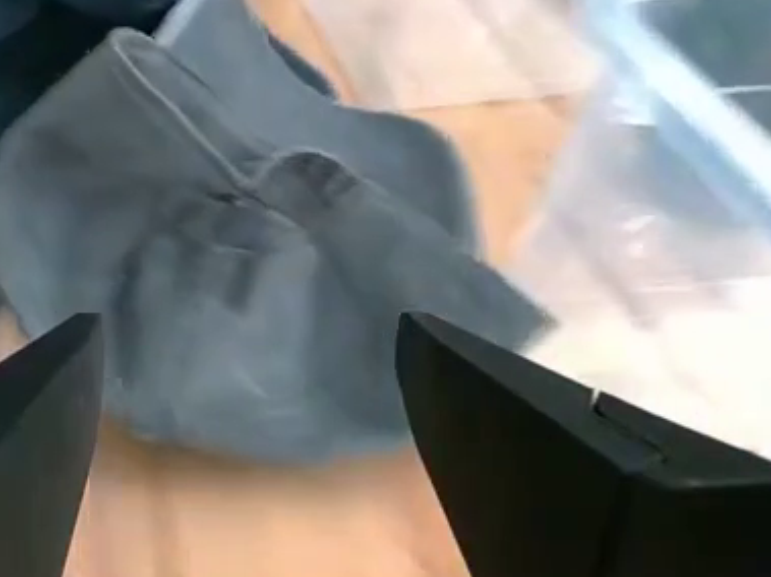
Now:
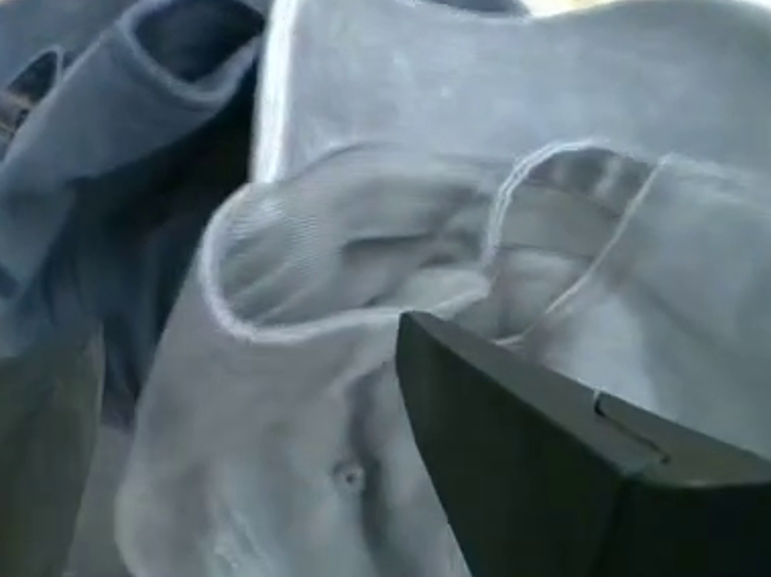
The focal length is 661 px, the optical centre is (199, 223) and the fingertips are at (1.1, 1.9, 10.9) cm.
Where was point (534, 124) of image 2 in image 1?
[307, 146]
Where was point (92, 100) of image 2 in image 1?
out of view
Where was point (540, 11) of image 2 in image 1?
[342, 101]
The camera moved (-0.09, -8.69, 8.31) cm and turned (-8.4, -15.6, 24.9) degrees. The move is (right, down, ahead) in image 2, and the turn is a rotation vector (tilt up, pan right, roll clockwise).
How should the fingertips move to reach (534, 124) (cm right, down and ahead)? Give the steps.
Match in image 1: (307, 146)
Lens distortion: small
Without the rotation = (307, 146) rotated by (8.4, 15.6, -24.9) degrees = (435, -47)
Shift in y = -47 - 124 = -171 px
Pixels from centre = -47 - 223 = -270 px
Depth = (focal length * move down - pixels from centre * move ahead) / shift = (661 * (-8.69) - (-270) * 8.31) / (-171) = (-5744.09 - (-2243.7)) / (-171) = -3500.39 / (-171) = 20.5 cm
Right of the camera = (x - centre x) * depth / focal length = (534 - 199) * 20.5 / 661 = 10.4 cm
Down from the camera = (y - centre y) * depth / focal length = (124 - 223) * 20.5 / 661 = -3.1 cm
Offset = (right, down, depth) - fingertips = (10.4, -3.1, 20.5) - (1.1, 1.9, 10.9) = (9.3, -5.0, 9.6) cm
Between the fingers? no
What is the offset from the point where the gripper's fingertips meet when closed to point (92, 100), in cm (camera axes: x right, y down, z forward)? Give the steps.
Match in image 1: out of view, so can't triangulate
Depth: about 13.9 cm
Right of the camera = (x - centre x) * depth / focal length = (92 - 199) * 13.9 / 661 = -2.3 cm
Down from the camera = (y - centre y) * depth / focal length = (100 - 223) * 13.9 / 661 = -2.6 cm
Offset = (right, down, depth) - fingertips = (-2.3, -2.6, 13.9) - (1.1, 1.9, 10.9) = (-3.4, -4.5, 3.0) cm
Between the fingers? no
